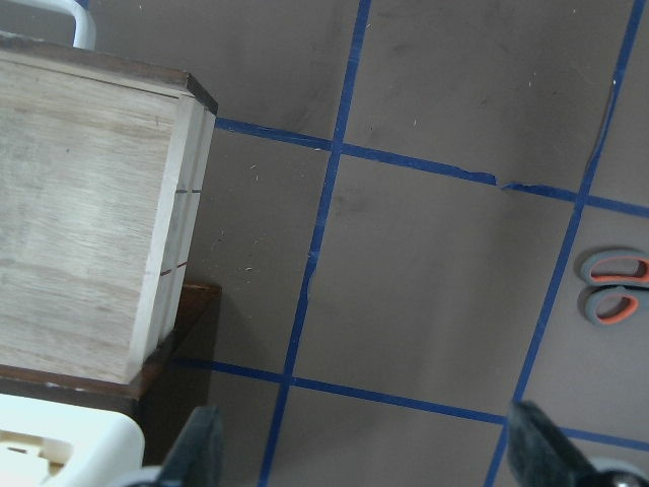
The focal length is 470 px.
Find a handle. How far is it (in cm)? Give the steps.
Pixel: (621, 258)
Edges: (614, 284), (616, 249)
Apparent size = √((616 − 614)² + (284 − 249)²) = 35 px
True size ≈ 3.4 cm
Depth = focal length × true size ÷ apparent size = 470 × 3.4 ÷ 35 = 45.7 cm
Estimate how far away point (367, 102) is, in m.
0.431
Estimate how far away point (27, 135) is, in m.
0.321
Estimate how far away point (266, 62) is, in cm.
42.4
